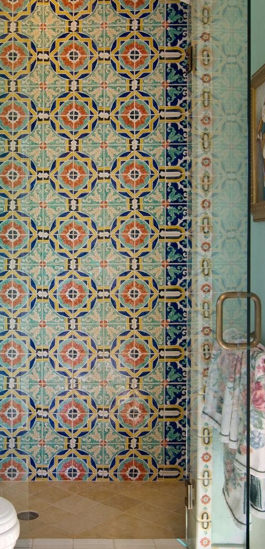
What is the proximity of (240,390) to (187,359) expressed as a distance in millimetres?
849

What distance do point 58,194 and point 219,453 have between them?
67.0 inches

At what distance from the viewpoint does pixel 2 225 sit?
231 cm

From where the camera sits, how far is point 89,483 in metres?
3.19

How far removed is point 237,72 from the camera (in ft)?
5.79

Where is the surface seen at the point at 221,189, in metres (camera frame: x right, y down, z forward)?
(0.29, -0.27, 1.98)

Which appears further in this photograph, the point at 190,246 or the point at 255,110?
the point at 190,246

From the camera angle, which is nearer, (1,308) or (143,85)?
(1,308)

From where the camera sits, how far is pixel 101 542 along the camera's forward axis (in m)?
2.41

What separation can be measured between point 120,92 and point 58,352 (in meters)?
1.41

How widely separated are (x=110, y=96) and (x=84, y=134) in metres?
0.25

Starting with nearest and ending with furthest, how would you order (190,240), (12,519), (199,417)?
(12,519), (199,417), (190,240)

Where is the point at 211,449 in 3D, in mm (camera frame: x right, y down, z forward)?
(276, 608, 2120)

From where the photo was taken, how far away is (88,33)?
3178 mm

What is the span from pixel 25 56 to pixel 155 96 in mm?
1038

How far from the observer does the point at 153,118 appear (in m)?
3.22

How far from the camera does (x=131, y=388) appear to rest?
10.7 ft

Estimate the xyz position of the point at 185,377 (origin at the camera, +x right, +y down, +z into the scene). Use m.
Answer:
(0.28, 0.55, 3.26)

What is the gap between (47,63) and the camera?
2894 millimetres

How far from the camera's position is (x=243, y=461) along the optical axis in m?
1.66

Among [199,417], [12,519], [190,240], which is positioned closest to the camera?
[12,519]

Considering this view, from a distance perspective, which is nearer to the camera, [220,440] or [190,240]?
[220,440]

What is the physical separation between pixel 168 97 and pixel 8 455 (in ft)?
6.47
